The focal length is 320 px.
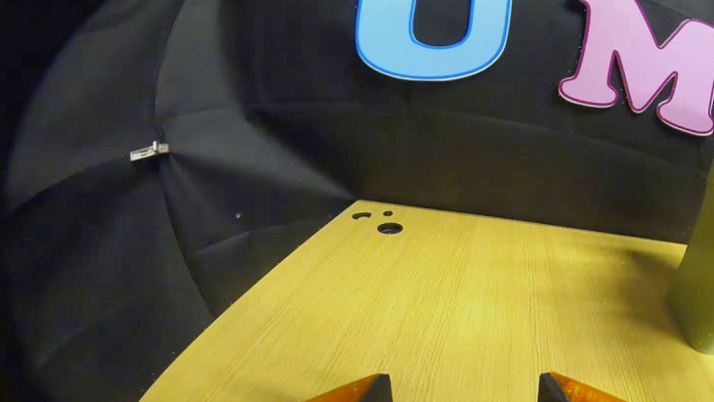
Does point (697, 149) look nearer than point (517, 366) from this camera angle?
No

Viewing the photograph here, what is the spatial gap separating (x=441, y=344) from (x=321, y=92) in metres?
0.591

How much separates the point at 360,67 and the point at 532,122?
0.362 metres

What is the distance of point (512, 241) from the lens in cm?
56.4

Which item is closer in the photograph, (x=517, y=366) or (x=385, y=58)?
(x=517, y=366)

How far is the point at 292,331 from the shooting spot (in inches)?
14.75

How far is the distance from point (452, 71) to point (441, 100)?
2.71 inches

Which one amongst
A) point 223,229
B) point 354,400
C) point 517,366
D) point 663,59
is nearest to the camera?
point 354,400

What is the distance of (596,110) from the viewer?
433mm

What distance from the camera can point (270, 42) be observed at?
63.5 cm

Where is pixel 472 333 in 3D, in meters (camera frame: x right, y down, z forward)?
(0.137, 0.188, 0.339)

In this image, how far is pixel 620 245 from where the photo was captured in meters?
0.495

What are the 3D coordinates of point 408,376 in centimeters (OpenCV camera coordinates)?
(4.3, 21.3, 28.6)

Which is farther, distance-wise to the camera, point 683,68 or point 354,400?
point 683,68

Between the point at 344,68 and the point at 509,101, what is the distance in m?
0.338

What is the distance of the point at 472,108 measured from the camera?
1.788 feet

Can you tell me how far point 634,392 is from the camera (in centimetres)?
17.7

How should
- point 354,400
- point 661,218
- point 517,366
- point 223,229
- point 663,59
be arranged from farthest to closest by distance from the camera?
point 223,229, point 661,218, point 663,59, point 517,366, point 354,400

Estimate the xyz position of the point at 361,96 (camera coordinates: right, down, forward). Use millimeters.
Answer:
(-3, -245, 621)

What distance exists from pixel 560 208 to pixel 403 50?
49.5 centimetres

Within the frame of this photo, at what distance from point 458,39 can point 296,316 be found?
0.580 metres

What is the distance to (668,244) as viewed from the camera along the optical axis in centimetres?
47.2

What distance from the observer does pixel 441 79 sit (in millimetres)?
536
